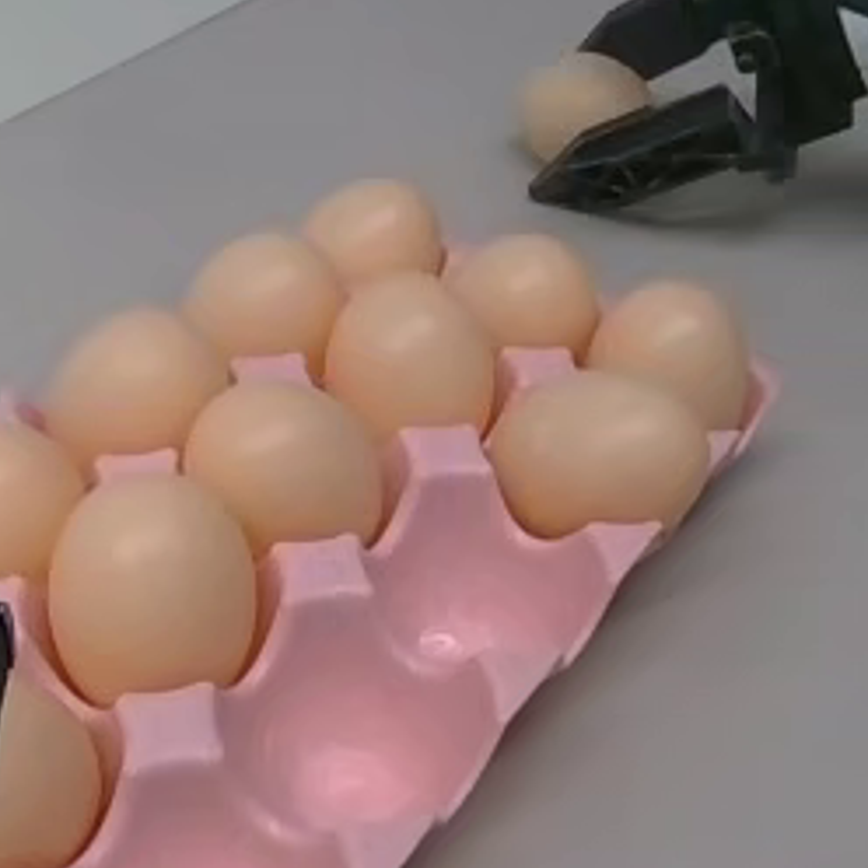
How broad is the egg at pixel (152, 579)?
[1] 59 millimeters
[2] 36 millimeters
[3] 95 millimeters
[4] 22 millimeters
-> 2
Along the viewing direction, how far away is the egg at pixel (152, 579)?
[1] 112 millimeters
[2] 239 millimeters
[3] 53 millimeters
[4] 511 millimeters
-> 2
